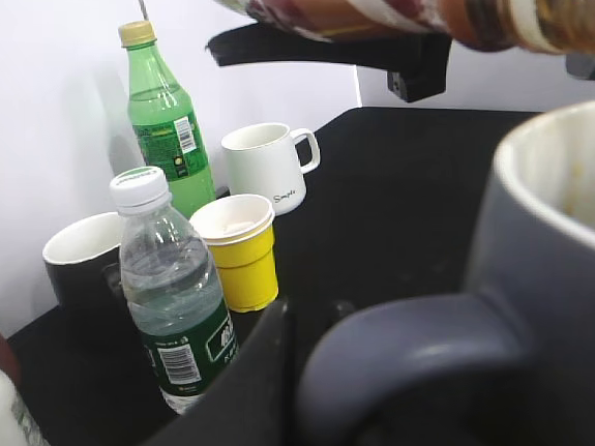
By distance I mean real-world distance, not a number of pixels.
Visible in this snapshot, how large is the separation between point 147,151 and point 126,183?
20.9cm

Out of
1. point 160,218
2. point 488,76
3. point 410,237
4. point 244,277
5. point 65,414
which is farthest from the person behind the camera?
point 488,76

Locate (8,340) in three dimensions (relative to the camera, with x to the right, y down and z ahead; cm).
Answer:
(-26.3, 10.7, 47.3)

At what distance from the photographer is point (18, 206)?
47.7cm

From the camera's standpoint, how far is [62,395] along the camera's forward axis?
394mm

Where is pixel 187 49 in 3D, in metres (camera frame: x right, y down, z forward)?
(-0.130, -0.207, 0.599)

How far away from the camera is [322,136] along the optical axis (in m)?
0.800

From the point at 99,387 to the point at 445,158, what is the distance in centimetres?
46.4

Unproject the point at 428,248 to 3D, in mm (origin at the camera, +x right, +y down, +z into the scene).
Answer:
(122, 24, 473)

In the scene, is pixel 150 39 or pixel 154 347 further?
pixel 150 39

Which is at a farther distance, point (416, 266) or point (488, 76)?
point (488, 76)

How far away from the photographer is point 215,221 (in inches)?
18.61

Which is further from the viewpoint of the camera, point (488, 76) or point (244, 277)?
point (488, 76)

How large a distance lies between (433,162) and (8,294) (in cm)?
48.7

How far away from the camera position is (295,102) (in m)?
0.774

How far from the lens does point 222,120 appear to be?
0.661 m

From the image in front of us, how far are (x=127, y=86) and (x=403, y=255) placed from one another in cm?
33.9

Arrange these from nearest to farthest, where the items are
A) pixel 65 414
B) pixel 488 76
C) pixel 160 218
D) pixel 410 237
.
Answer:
pixel 160 218, pixel 65 414, pixel 410 237, pixel 488 76

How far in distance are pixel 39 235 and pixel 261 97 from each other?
0.348 meters

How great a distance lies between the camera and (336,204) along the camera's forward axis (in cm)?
58.7

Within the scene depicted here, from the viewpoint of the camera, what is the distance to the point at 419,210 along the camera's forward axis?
1.767 feet

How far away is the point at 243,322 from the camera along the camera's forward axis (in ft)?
1.423

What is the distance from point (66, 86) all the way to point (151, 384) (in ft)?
0.984
